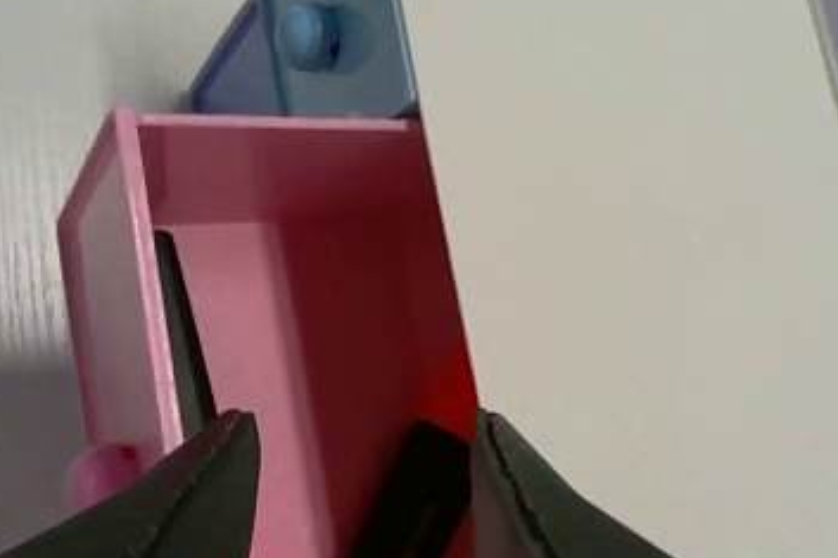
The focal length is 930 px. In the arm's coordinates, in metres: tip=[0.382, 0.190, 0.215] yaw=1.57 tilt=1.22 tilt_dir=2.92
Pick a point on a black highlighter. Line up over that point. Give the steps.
Black highlighter: pixel (390, 552)
Going straight down, the gripper lands at: (84, 517)
Gap right in the picture ~ 0.064 m
Gap up in the picture ~ -0.013 m
Picture right, in the arm's axes = (cos(yaw), sin(yaw)) = (cos(1.57), sin(1.57)) = (0.001, 1.000)
Picture up, in the arm's axes = (-sin(yaw), cos(yaw)) = (-1.000, 0.001)
Move = gap right * picture right + gap up * picture up = 0.064 * (0.001, 1.000) + (-0.013) * (-1.000, 0.001) = (0.013, 0.064) m
Target = tip + move = (0.382, 0.190) + (0.013, 0.064) = (0.395, 0.254) m
Distance to move = sqrt(0.013**2 + 0.064**2) = 0.065 m
Lined up already (within 0.02 m)? 0.065 >= 0.02, so no
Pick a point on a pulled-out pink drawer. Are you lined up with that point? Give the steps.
Pulled-out pink drawer: pixel (105, 257)
Going straight down, the gripper lands at: (84, 517)
Gap right in the picture ~ -0.027 m (measured in the arm's xy plane; from this camera angle, the point appears right of the landing spot)
Gap up in the picture ~ 0.049 m
Picture right, in the arm's axes = (cos(yaw), sin(yaw)) = (cos(1.57), sin(1.57)) = (0.001, 1.000)
Picture up, in the arm's axes = (-sin(yaw), cos(yaw)) = (-1.000, 0.001)
Move = gap right * picture right + gap up * picture up = -0.027 * (0.001, 1.000) + 0.049 * (-1.000, 0.001) = (-0.049, -0.027) m
Target = tip + move = (0.382, 0.190) + (-0.049, -0.027) = (0.333, 0.163) m
Distance to move = sqrt((-0.049)**2 + (-0.027)**2) = 0.056 m
Lined up (within 0.02 m)? 0.056 >= 0.02, so no
